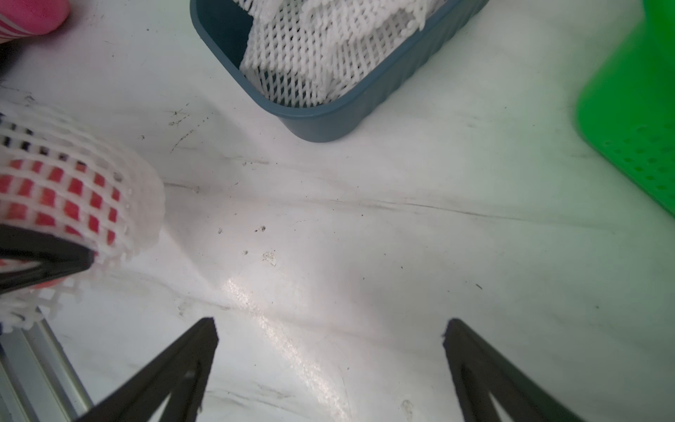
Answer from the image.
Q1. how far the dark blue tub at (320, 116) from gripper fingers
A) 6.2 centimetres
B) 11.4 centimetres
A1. B) 11.4 centimetres

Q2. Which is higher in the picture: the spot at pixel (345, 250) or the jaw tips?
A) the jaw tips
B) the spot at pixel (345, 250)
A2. B) the spot at pixel (345, 250)

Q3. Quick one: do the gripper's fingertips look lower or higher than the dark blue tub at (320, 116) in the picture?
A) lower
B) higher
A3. A) lower

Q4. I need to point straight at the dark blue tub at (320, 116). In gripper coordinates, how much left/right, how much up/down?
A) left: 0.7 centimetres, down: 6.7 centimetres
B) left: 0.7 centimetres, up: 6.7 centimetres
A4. B) left: 0.7 centimetres, up: 6.7 centimetres

